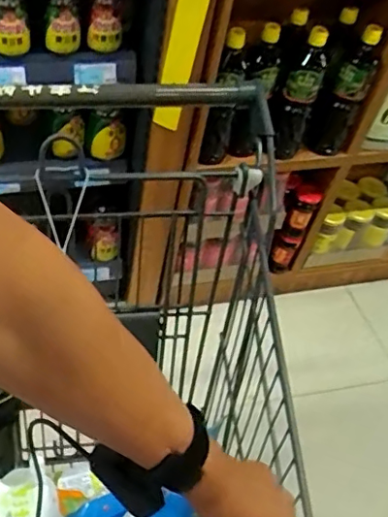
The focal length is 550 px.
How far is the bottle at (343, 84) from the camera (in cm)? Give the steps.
Edges: (378, 24), (317, 154)
True size ≈ 29.4 cm
Size in pixels = √((378 − 317)² + (154 − 24)²) = 144 px
Depth = focal length × true size ÷ size in pixels = 550 × 29.4 ÷ 144 = 112.3 cm
